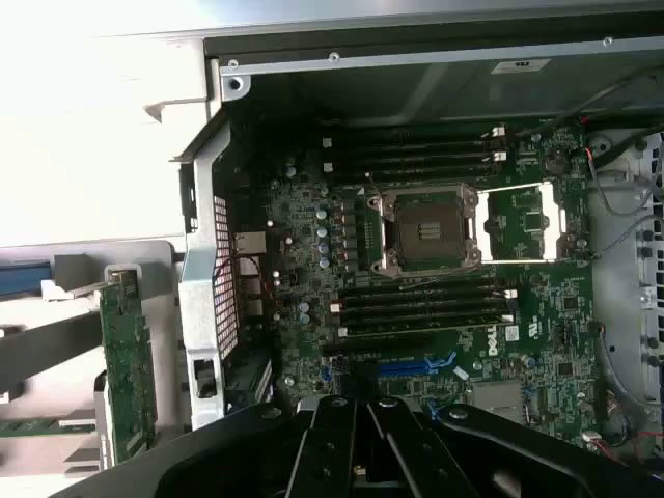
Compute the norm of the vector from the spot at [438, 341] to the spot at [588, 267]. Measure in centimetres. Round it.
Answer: 15 cm
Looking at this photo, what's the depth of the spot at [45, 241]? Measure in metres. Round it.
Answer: 0.37 m
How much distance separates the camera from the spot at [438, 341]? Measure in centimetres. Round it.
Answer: 36 cm
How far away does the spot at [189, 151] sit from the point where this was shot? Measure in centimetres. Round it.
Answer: 21 cm
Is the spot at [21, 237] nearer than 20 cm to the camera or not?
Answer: No
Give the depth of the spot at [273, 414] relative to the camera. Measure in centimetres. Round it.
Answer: 10 cm
